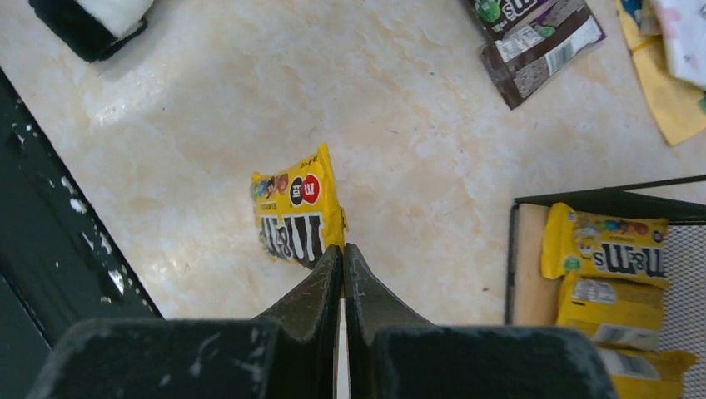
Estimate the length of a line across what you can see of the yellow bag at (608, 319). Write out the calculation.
Real size ~ 5.6 cm
Endpoints: (605, 344), (615, 279)
Size in pixels = sqrt((615 - 605)**2 + (344 - 279)**2) = 66 px
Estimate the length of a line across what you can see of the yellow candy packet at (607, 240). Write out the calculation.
Real size ~ 5.3 cm
Endpoints: (604, 277), (609, 216)
Size in pixels = sqrt((609 - 604)**2 + (277 - 216)**2) = 61 px
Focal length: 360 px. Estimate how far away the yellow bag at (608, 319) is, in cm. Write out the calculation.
Depth = focal length * real size / size in pixels = 360 * 5.6 / 66 = 30.5 cm
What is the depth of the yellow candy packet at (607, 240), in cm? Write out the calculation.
Depth = focal length * real size / size in pixels = 360 * 5.3 / 61 = 31.3 cm
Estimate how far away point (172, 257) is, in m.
0.265
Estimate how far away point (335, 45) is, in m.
0.306
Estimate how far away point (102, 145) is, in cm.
26.1
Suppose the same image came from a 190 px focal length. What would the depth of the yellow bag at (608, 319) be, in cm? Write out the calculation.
Depth = focal length * real size / size in pixels = 190 * 5.6 / 66 = 16.1 cm
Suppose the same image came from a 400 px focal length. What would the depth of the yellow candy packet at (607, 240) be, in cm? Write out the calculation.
Depth = focal length * real size / size in pixels = 400 * 5.3 / 61 = 34.8 cm
